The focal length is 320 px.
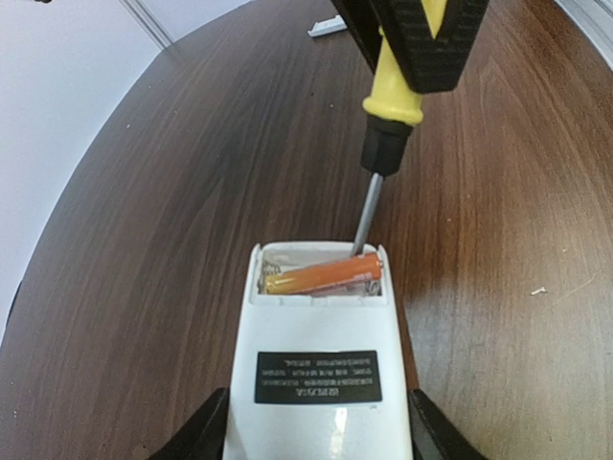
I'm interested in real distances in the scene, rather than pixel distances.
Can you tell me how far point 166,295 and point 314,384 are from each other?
0.137 metres

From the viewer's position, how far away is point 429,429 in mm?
67

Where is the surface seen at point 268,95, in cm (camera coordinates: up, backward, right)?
(12.2, -25.3, -3.9)

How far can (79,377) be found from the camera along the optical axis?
0.627ft

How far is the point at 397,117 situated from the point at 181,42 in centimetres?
67.4

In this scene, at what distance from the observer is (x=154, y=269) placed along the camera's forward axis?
20.4 centimetres

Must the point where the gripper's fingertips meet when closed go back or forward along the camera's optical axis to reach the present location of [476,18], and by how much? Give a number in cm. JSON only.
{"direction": "back", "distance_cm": 2.4}

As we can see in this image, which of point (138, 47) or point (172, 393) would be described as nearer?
point (172, 393)

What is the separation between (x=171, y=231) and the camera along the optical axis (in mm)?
217

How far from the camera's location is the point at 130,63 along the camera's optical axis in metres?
0.568

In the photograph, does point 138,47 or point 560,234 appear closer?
point 560,234

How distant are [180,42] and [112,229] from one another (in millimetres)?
511

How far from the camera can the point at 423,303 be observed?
121mm

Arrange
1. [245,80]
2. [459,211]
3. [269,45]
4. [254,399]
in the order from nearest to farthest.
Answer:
1. [254,399]
2. [459,211]
3. [245,80]
4. [269,45]

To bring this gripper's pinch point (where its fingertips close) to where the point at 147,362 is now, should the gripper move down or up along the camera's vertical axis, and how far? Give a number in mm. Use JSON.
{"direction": "down", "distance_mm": 22}

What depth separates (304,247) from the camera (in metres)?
0.128

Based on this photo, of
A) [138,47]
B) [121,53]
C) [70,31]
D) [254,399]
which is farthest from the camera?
[138,47]

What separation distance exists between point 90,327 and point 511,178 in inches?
11.90

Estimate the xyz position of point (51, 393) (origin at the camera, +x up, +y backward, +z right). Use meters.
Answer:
(-0.139, -0.201, -0.238)

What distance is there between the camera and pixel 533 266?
107 mm

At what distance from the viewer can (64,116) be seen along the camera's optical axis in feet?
1.473

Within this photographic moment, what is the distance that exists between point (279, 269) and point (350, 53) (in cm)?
20.4

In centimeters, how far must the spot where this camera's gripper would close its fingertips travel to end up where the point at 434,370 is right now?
4.6

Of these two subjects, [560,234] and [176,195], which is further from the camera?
[176,195]

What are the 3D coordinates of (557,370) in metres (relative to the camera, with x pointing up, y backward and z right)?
(-0.047, -0.086, 0.087)

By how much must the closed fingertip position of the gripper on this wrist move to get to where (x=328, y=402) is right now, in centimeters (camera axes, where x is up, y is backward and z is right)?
(0.7, 1.1, 0.3)
